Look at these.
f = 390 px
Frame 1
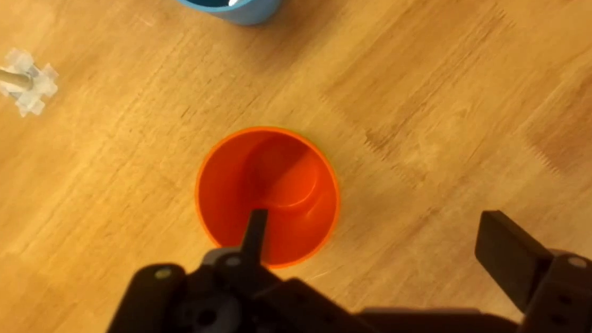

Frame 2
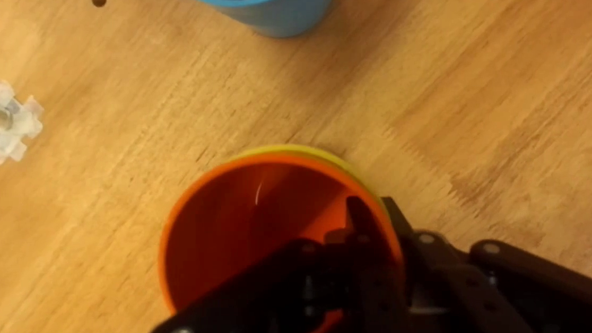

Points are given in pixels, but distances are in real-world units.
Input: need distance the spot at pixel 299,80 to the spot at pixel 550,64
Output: About 13.1 cm.
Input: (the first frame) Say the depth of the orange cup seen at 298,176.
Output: About 29.6 cm.
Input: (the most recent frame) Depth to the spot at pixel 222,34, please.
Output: About 22.6 cm.
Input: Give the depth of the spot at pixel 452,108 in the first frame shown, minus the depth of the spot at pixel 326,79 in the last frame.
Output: 7.3 cm.
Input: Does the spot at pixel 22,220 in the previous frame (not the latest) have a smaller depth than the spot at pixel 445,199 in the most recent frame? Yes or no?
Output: No.
